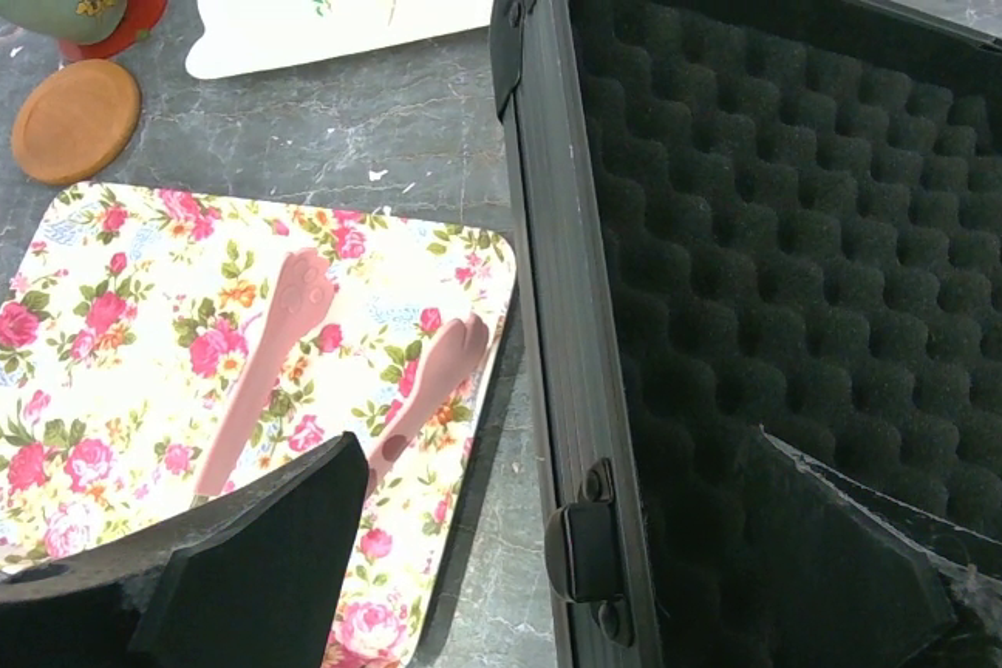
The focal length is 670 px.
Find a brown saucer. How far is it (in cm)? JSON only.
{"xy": [76, 119], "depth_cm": 42.1}
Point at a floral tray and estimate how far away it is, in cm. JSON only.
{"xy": [126, 328], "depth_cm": 36.9}
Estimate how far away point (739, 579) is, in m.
0.159
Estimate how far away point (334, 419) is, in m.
0.326
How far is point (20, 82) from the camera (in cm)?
45.1
